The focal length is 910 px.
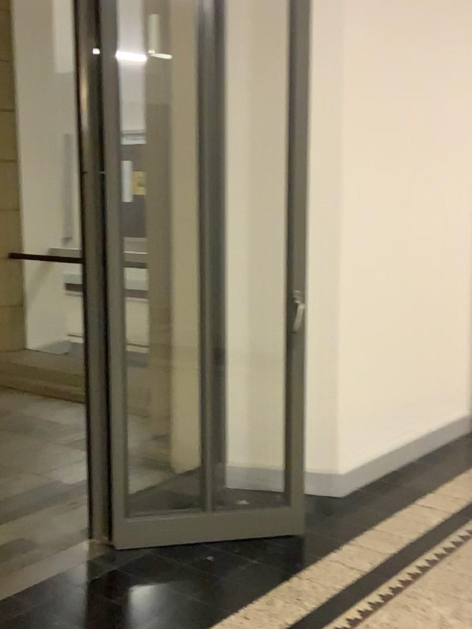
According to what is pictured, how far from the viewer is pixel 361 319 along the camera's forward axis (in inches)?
175

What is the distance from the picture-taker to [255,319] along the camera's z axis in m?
4.34

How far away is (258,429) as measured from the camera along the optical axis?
4464mm

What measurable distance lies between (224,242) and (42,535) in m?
1.55

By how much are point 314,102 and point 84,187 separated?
1.17 m

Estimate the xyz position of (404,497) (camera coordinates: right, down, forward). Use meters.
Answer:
(0.81, 0.88, 4.38)

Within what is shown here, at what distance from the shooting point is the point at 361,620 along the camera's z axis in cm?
317

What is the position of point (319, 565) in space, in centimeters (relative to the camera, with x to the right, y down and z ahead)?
(33, 100, 359)

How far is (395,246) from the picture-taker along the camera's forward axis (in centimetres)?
468

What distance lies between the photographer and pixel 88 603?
3.25 meters

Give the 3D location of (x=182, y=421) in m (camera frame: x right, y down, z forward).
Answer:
(-0.25, 0.50, 4.22)

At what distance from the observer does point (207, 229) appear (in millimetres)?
3695

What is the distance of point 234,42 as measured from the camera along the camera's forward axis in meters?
4.19

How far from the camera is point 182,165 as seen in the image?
361 cm

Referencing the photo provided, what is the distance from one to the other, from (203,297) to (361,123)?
4.04ft
